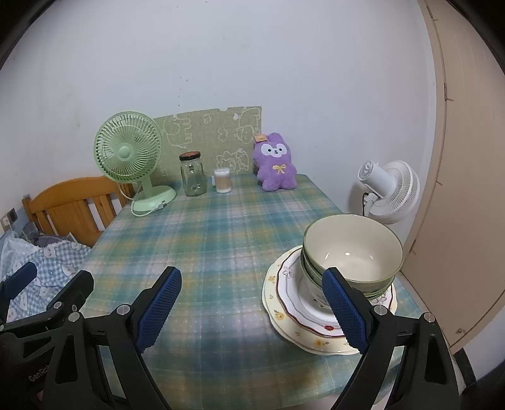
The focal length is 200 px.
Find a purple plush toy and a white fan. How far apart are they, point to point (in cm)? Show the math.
Purple plush toy: pixel (270, 154), depth: about 62.8 cm
White fan: pixel (393, 183), depth: about 62.6 cm
Difference in the image plane: about 51.6 cm
Depth difference = 62.8 - 62.6 = 0.2 cm
Distance = sqrt(difference in the image plane^2 + depth difference^2) = sqrt(51.6^2 + 0.2^2) = 51.6 cm
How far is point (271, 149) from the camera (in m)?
0.635
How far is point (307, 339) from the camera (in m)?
0.187
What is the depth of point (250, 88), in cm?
59.3
